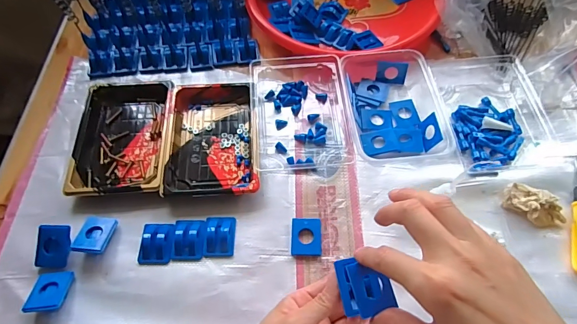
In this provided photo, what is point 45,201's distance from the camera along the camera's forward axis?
1.427 feet

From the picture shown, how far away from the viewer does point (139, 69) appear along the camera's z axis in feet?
1.759

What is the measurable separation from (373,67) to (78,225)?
1.368ft

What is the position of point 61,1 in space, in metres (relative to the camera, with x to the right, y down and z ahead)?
(-0.276, -0.195, 0.448)

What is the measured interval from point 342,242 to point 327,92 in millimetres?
212

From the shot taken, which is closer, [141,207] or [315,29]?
[141,207]

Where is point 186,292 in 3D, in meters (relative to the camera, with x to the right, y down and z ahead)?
(-0.106, 0.136, 0.382)

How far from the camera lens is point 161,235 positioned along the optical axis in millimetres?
402

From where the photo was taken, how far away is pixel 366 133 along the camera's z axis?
0.474 metres

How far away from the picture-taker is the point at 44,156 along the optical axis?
0.467 metres

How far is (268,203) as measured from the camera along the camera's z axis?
431mm

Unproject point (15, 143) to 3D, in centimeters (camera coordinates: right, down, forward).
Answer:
(-35.0, -2.4, 47.3)

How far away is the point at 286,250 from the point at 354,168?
131 mm

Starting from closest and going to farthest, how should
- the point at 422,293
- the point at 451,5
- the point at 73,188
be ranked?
the point at 422,293 < the point at 73,188 < the point at 451,5

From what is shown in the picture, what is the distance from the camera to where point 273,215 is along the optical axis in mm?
423

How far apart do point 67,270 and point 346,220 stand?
0.306m

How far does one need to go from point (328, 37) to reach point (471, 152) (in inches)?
10.25

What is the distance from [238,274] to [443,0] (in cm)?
46.4

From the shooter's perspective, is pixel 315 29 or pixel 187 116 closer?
pixel 187 116

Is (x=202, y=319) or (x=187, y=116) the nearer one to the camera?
(x=202, y=319)

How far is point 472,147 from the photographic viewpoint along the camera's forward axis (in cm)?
45.9

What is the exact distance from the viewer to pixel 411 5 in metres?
0.602

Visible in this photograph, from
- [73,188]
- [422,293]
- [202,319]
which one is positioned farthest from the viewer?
[73,188]
